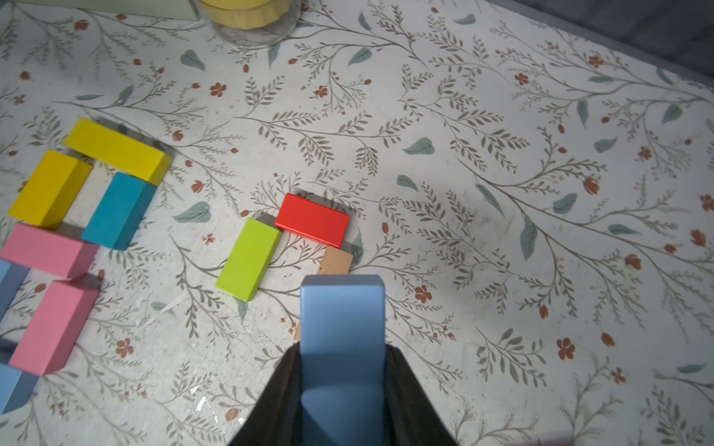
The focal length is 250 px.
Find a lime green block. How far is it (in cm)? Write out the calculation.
Position in the image: (239, 279)
Edge pixels: (231, 251), (266, 268)
Apparent span = sqrt((266 - 231)**2 + (268 - 251)**2) = 39 px
Physical span ~ 3.2 cm
Depth = focal length * physical span / apparent span = 250 * 3.2 / 39 = 20.5 cm
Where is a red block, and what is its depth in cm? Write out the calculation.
Position in the image: (311, 220)
Edge pixels: (280, 209), (344, 232)
Apparent span = sqrt((344 - 280)**2 + (232 - 209)**2) = 68 px
Physical span ~ 5.9 cm
Depth = focal length * physical span / apparent span = 250 * 5.9 / 68 = 21.7 cm
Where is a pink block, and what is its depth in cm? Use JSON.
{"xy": [58, 304], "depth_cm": 19.7}
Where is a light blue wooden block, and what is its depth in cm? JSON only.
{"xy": [122, 206], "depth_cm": 21.7}
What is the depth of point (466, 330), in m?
0.217
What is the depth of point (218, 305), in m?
0.214
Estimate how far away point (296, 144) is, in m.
0.251
